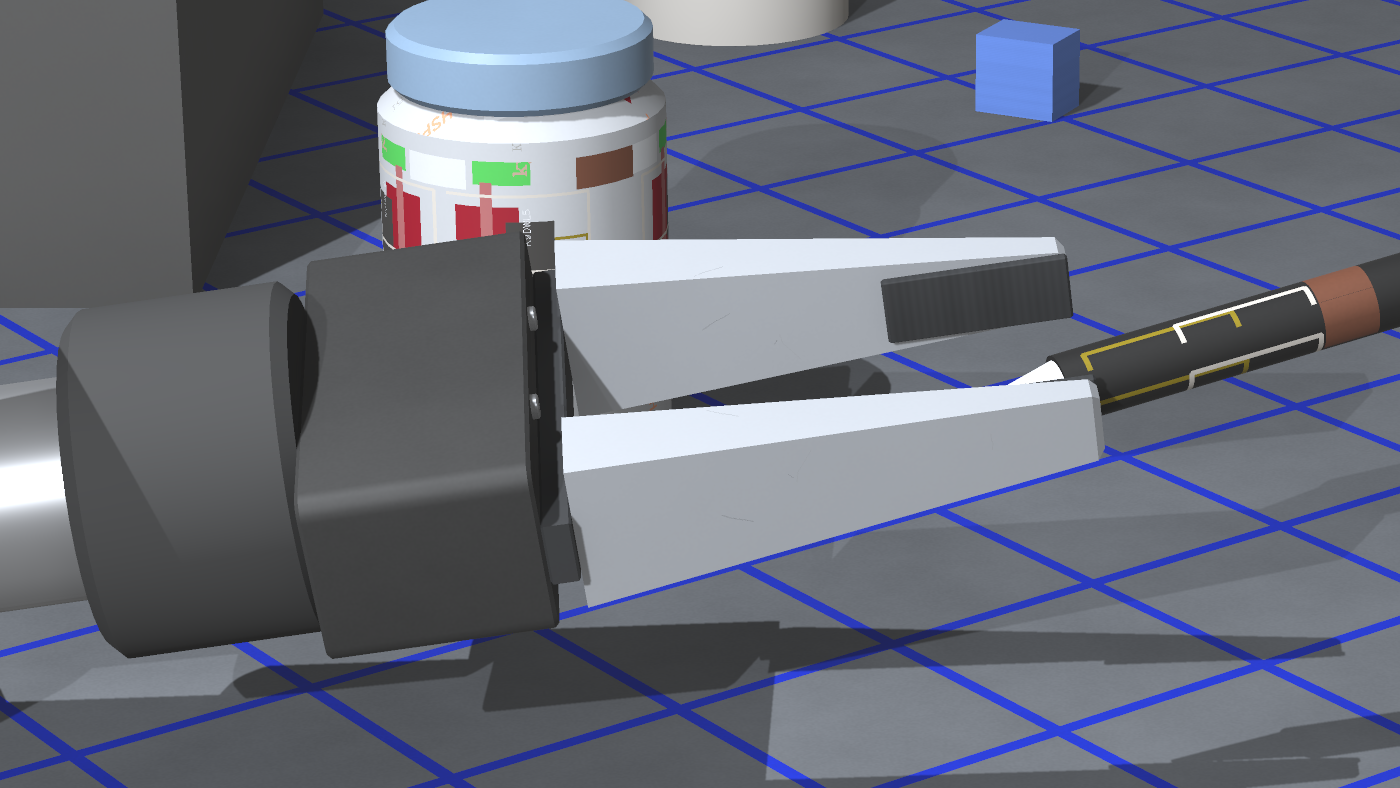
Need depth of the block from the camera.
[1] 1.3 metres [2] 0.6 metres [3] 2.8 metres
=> [1]
